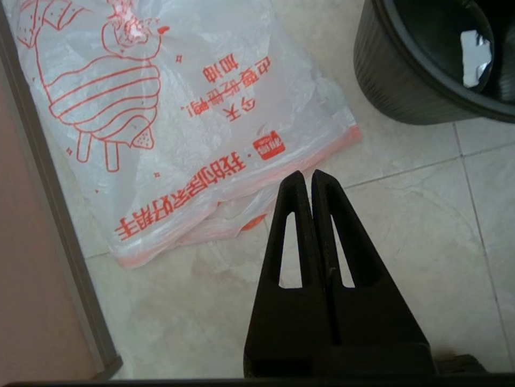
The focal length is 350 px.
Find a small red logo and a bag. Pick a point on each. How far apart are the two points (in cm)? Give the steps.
Small red logo: at (269, 145), depth ≈ 45.8 cm
Bag: at (190, 108), depth ≈ 48.6 cm
Offset in the image plane ≈ 12.4 cm
Depth offset = 48.6 - 45.8 = 2.8 cm
Straight-line distance = √(offset in the image plane² + depth offset²) = √(12.4² + 2.8²) = 12.7 cm
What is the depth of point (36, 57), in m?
0.415
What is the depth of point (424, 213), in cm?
51.3
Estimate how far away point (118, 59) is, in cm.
44.7
